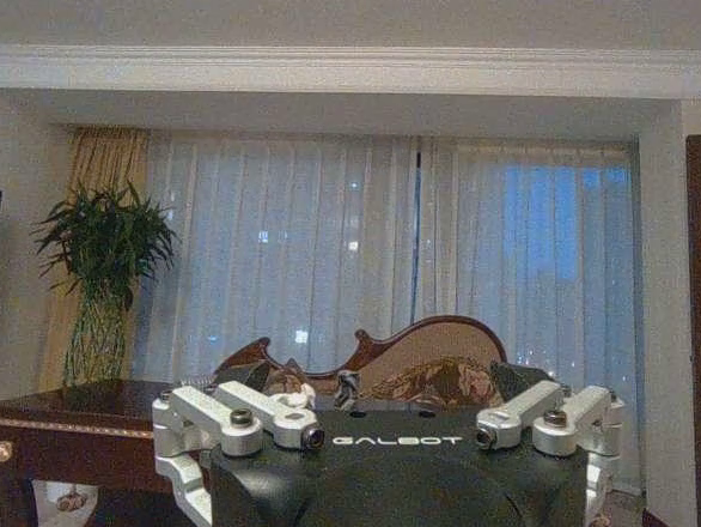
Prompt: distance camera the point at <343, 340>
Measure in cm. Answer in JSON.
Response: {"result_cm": 335.7}

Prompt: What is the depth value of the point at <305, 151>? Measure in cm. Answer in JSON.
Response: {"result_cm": 352.4}

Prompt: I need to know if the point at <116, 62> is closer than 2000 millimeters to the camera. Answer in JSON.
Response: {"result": false}

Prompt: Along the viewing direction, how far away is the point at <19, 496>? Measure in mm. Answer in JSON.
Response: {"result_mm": 1072}

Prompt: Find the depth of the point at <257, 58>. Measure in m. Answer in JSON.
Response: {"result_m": 2.665}

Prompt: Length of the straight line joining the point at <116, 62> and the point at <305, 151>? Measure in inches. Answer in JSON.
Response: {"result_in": 52.6}

